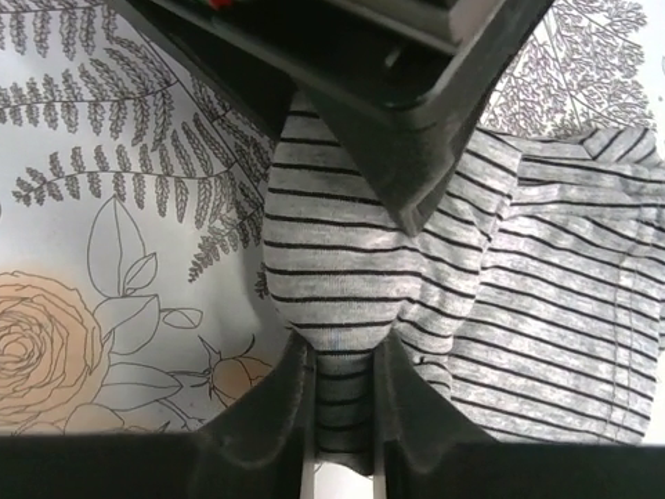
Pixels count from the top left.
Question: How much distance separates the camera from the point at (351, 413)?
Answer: 12.3 centimetres.

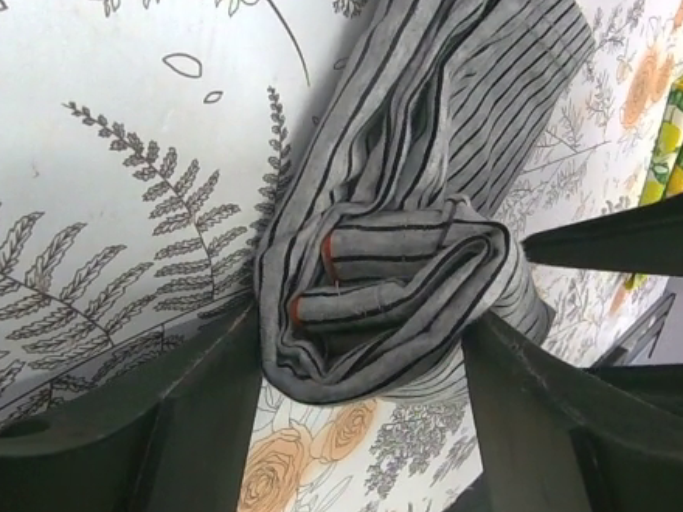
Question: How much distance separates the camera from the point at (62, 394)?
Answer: 12.0 centimetres.

